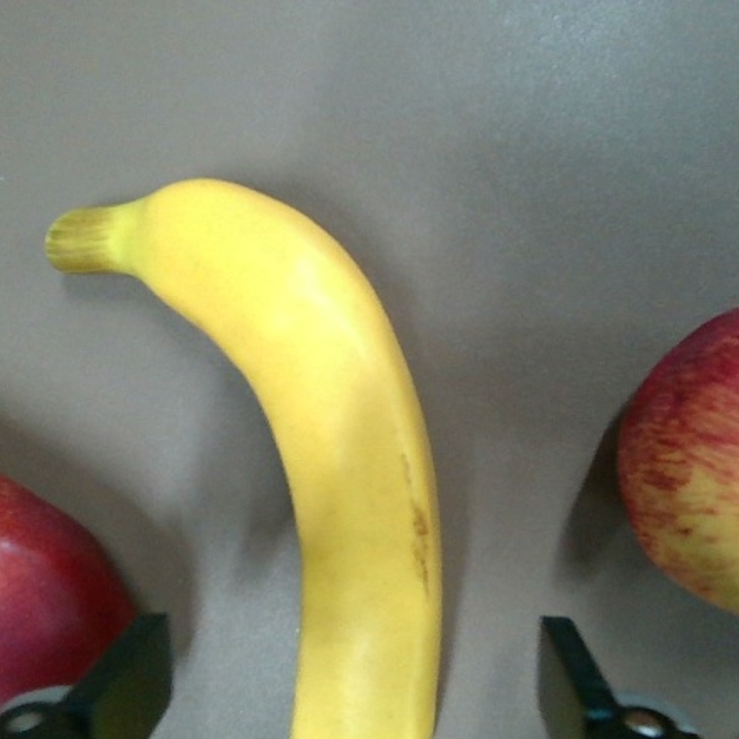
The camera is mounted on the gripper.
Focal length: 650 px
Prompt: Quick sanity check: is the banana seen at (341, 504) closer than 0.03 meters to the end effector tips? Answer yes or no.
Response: No

